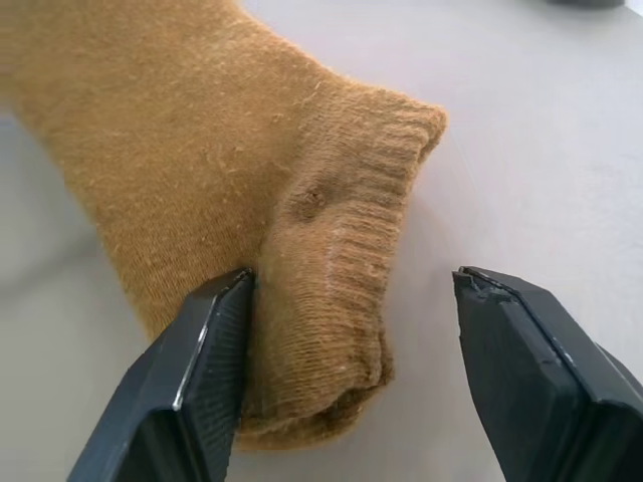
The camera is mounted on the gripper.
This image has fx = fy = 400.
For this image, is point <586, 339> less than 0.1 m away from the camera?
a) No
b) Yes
b) Yes
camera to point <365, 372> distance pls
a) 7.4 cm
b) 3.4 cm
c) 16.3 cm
a) 7.4 cm
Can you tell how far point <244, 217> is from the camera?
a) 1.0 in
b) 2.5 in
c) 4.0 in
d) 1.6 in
c) 4.0 in
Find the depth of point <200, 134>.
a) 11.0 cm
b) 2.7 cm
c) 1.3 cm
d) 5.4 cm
a) 11.0 cm
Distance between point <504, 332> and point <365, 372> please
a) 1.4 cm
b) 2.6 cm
b) 2.6 cm
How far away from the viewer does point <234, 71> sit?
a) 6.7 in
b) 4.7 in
b) 4.7 in
